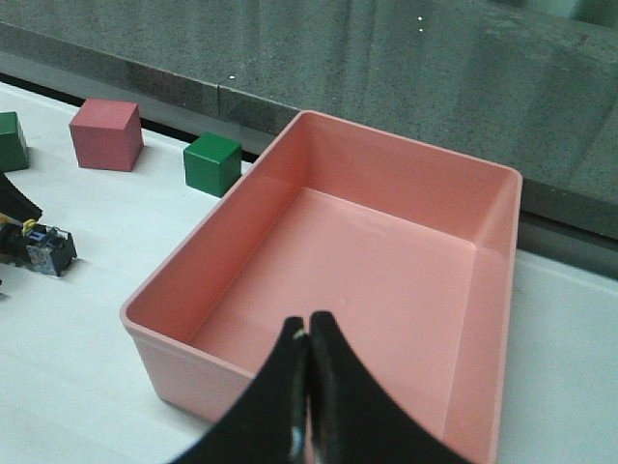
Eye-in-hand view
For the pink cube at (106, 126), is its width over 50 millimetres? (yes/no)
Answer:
Yes
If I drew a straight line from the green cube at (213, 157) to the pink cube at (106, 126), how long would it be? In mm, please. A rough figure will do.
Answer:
About 125 millimetres
